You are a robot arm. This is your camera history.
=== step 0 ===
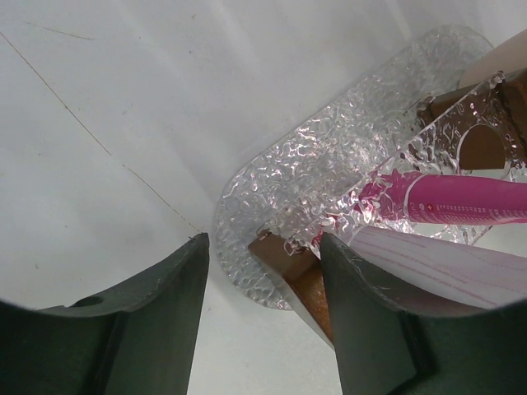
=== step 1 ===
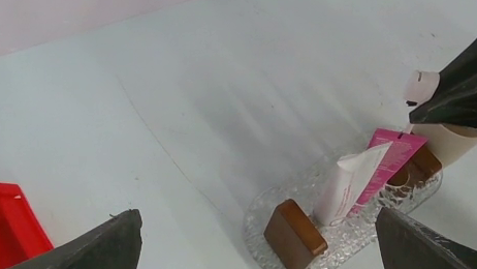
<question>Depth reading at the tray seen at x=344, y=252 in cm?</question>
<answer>44.0</answer>
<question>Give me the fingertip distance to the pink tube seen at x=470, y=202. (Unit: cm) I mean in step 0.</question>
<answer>9.7</answer>
